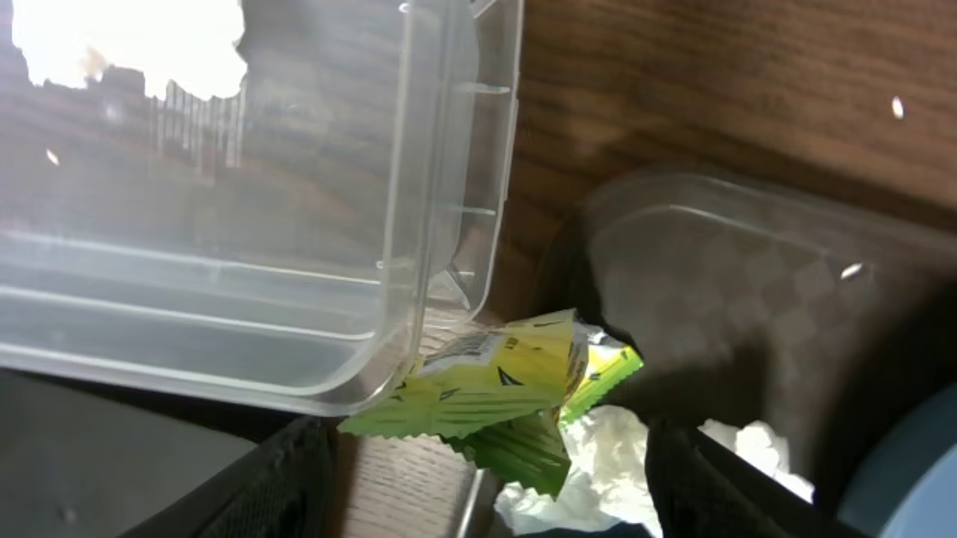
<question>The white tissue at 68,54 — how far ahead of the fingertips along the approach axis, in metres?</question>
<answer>It's 0.108 m.</answer>
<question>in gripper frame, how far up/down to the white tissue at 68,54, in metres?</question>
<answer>It's 0.066 m up.</answer>
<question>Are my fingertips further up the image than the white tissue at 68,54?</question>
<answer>No.</answer>
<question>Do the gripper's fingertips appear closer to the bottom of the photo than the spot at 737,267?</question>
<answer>Yes.</answer>
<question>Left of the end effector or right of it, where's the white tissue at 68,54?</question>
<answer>Should be left.</answer>
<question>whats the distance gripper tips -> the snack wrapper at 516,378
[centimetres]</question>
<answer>That's about 1.4 cm.</answer>
